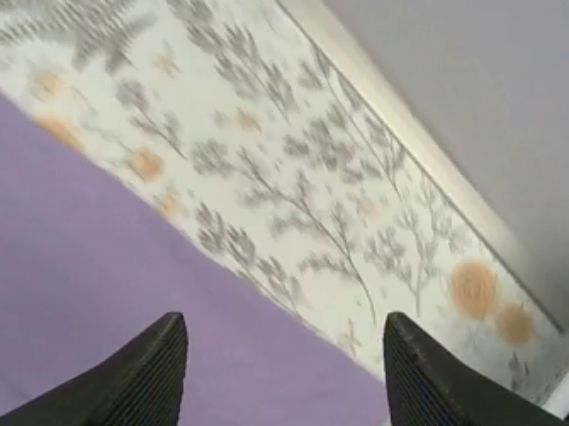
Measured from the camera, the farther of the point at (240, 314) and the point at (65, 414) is the point at (240, 314).
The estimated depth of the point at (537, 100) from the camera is 391 mm.
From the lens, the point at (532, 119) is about 402 mm away.
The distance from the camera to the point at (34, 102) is 389 mm.
